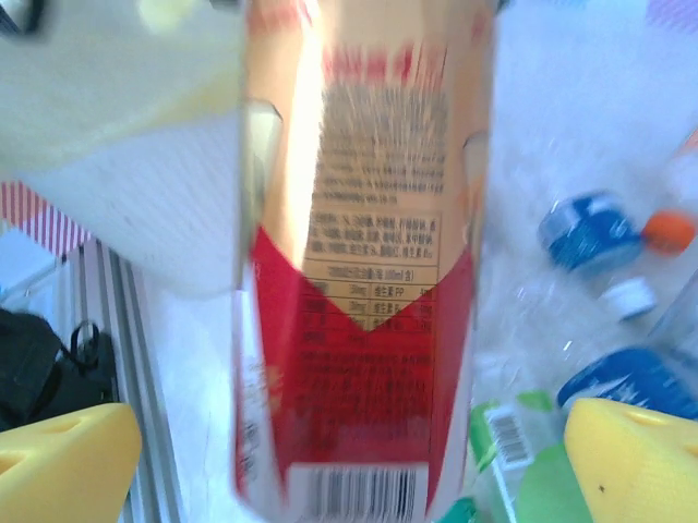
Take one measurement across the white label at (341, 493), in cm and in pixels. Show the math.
Actual span ≈ 3.1 cm
Edges: (289, 493), (425, 493)
Apparent span = 425 − 289 = 136 px
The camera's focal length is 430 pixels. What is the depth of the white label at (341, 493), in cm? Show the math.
Depth = focal length × actual span / apparent span = 430 × 3.1 / 136 = 9.8 cm
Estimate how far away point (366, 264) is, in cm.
9.2
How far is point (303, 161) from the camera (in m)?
0.09
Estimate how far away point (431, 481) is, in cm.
9.8
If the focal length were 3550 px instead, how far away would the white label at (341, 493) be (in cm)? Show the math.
Depth = focal length × actual span / apparent span = 3550 × 3.1 / 136 = 80.9 cm
